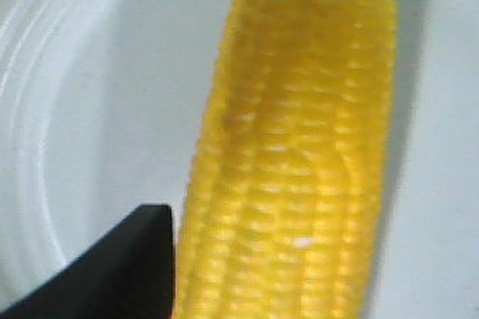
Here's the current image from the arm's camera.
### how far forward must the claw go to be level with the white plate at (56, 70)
0.071 m

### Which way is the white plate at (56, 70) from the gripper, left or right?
left

